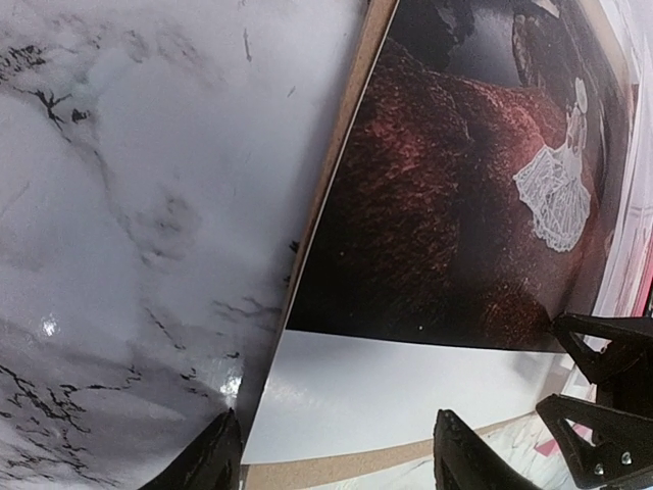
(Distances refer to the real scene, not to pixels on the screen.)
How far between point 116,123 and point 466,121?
0.367 ft

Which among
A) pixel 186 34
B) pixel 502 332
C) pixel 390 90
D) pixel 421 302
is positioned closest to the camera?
pixel 186 34

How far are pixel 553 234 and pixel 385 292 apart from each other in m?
0.12

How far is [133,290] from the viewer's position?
0.07 meters

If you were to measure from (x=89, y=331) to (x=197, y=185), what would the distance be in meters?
0.05

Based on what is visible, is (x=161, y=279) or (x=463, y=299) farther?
(x=463, y=299)

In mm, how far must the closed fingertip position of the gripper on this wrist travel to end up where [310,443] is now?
24

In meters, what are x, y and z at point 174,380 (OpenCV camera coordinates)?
(-0.043, 0.035, 0.083)

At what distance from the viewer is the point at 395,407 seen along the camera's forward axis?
12.9 centimetres

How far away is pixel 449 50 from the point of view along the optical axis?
103 millimetres

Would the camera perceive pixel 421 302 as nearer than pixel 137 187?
No

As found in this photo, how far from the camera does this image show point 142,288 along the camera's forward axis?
0.07 metres

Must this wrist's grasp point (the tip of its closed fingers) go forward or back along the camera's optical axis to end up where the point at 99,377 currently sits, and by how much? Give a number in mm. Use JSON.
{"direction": "back", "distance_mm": 22}

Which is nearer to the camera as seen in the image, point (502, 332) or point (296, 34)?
point (296, 34)

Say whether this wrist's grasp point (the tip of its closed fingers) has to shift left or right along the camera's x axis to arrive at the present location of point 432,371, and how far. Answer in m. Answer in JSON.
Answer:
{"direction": "right", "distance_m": 0.041}

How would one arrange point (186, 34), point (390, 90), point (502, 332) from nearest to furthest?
point (186, 34)
point (390, 90)
point (502, 332)

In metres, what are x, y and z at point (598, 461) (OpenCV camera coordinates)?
(0.151, 0.119, 0.130)

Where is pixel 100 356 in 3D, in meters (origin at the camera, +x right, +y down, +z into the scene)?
(-0.059, 0.027, 0.071)

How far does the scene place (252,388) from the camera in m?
0.10

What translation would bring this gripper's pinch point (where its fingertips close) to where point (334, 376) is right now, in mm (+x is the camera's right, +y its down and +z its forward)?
(-1, -13, 14)

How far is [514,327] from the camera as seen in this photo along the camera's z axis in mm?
164

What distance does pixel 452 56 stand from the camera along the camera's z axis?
0.10 m

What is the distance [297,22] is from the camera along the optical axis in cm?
7.9

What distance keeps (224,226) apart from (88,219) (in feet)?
0.11

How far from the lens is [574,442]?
0.14 m

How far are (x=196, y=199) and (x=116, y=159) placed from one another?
22 millimetres

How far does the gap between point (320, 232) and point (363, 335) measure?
0.04 metres
